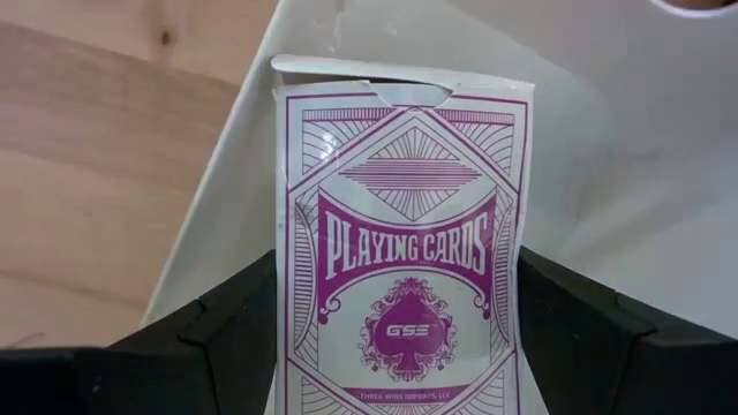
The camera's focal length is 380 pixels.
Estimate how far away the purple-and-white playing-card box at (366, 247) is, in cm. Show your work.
Actual size ≈ 5.7 cm
Edges: (279, 247), (518, 248)
Size in pixels = sqrt((518 - 279)^2 + (248 - 247)^2) = 239 px
Distance = focal length * actual size / size in pixels = 380 * 5.7 / 239 = 9.1 cm
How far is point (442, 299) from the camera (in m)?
0.087
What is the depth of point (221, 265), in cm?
14.7
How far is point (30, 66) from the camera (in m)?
0.130
